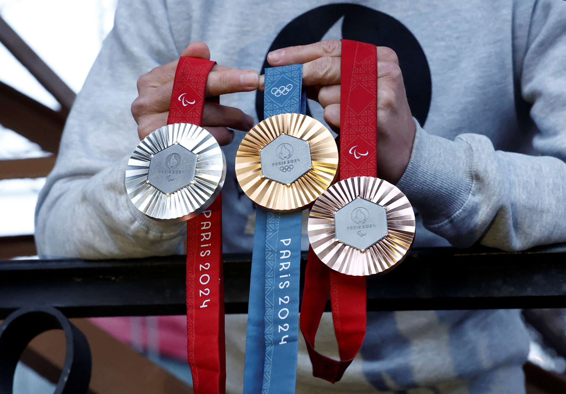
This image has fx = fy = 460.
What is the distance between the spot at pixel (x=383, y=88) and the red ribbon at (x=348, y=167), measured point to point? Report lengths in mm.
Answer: Best guess: 79 millimeters.
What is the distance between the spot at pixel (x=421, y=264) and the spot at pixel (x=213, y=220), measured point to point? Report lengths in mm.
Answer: Best guess: 182 millimeters.
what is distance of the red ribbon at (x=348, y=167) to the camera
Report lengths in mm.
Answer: 356 millimeters.
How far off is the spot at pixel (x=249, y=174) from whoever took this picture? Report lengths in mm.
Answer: The depth is 356 millimeters.
